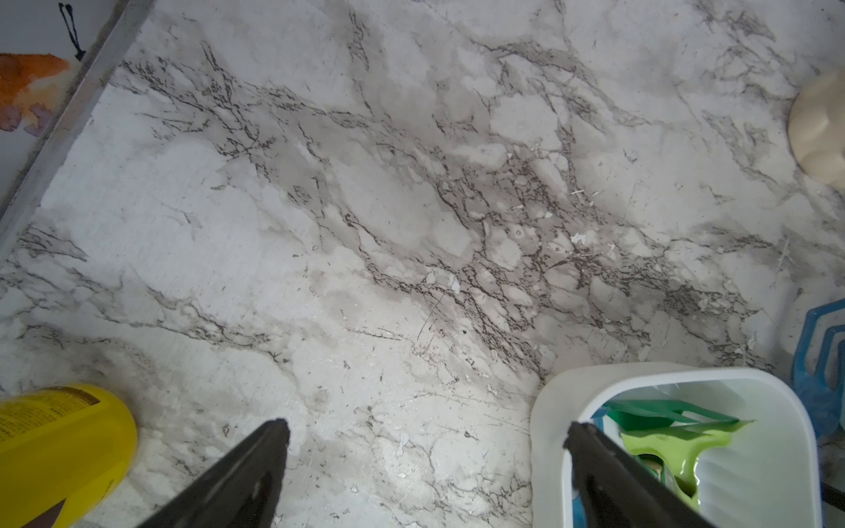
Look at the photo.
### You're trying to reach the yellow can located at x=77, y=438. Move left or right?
That's left.

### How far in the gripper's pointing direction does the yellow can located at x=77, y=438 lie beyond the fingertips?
3.8 centimetres ahead.

